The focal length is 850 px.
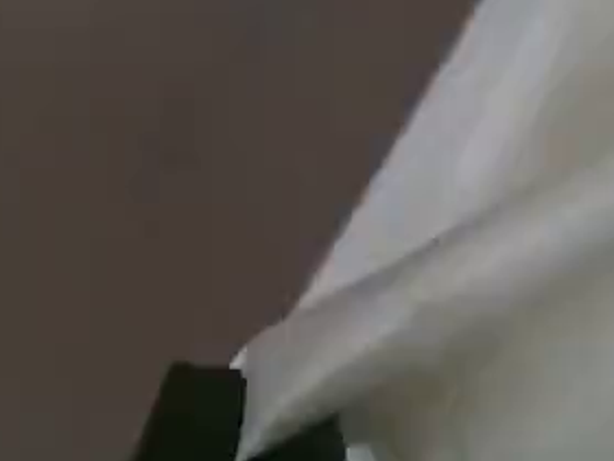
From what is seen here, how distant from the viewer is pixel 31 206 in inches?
11.15

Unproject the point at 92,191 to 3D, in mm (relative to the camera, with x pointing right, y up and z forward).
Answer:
(-69, 13, 271)

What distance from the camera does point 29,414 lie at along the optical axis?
26.7 cm

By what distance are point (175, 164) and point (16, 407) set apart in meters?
0.092

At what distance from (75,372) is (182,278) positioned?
4.7cm

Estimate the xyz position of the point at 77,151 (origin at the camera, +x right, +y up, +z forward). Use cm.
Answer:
(-7.6, 2.6, 27.8)

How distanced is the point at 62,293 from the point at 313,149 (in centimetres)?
9.7

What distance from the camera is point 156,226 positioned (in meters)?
0.256

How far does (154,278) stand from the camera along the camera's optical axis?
0.253 metres

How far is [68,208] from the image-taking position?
275 mm

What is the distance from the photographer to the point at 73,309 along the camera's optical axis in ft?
0.874

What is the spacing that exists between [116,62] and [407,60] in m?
0.104

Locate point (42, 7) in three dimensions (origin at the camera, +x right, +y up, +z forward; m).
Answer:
(-0.096, 0.081, 0.299)

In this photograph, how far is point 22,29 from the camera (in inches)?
11.89

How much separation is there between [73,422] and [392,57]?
0.469ft

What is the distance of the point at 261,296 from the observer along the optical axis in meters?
0.235

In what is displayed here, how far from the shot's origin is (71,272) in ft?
0.884
